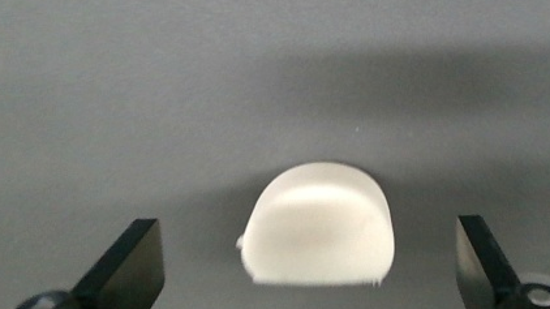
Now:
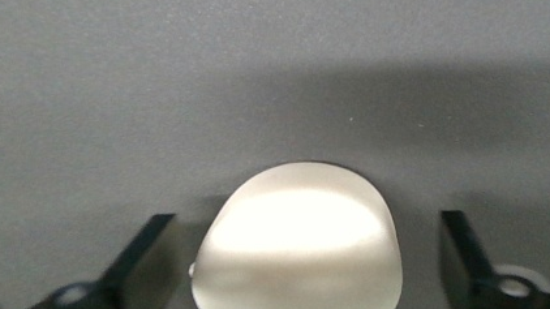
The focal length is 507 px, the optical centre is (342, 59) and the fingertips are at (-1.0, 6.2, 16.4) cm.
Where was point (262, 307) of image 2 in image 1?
[292, 270]
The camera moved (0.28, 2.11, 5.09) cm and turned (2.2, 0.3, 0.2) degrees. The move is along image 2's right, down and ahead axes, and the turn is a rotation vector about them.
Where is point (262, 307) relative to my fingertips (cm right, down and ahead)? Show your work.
Match in image 1: (292, 270)
Lens distortion: small
Corrected for the turn = (292, 270) rotated by (-2.2, -0.3, -0.2) degrees = (289, 294)
Shift in x = 289 - 262 = 27 px
Pixels from centre = 289 - 342 = -53 px
Depth = (focal length * move right - pixels from centre * move ahead) / shift = (507 * 0.28 - (-53) * 5.09) / 27 = (141.96 - (-269.77)) / 27 = 411.73 / 27 = 15.2 cm
Right of the camera = (x - centre x) * depth / focal length = (262 - 342) * 15.2 / 507 = -2.4 cm
Down from the camera = (y - centre y) * depth / focal length = (307 - 59) * 15.2 / 507 = 7.4 cm
Offset = (right, down, depth) - fingertips = (-2.4, 7.4, 15.2) - (-1.0, 6.2, 16.4) = (-1.4, 1.2, -1.2) cm
Between the fingers? maybe
